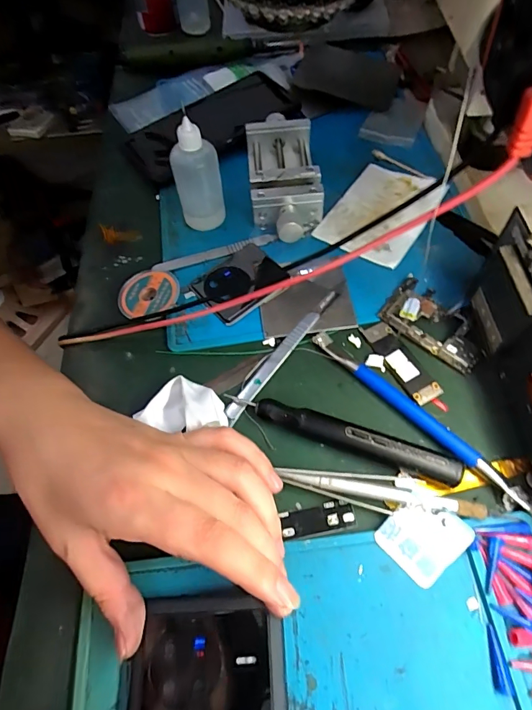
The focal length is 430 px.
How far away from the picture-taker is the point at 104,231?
0.352 m

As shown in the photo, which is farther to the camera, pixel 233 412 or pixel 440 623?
pixel 233 412

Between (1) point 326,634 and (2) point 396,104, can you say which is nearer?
(1) point 326,634

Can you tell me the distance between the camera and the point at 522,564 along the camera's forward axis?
0.221 meters

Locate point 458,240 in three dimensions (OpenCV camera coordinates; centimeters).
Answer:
(15.3, -9.1, 34.3)

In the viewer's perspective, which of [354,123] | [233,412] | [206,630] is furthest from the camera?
[354,123]

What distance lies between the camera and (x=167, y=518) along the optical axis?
7.45 inches

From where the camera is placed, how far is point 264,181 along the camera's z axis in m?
0.341

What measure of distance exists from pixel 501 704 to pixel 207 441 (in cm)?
18.7

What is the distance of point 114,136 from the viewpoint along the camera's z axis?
17.99 inches

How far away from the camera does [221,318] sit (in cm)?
30.9

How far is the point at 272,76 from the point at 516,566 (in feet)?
1.524

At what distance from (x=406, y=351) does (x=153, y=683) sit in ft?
0.773

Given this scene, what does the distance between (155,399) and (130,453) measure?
6.6cm

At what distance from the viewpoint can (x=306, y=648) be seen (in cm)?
21.0

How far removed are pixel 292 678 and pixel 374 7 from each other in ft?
2.054

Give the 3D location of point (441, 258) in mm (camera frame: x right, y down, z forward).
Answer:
(143, -78, 352)

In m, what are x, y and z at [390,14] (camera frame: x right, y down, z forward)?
(0.137, -0.376, 0.485)

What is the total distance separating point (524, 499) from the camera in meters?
0.233

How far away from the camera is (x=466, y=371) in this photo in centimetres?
28.3

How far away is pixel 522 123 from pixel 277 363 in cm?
18.2

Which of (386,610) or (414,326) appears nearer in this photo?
(386,610)

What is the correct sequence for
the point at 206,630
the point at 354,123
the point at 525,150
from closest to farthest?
the point at 525,150 → the point at 206,630 → the point at 354,123
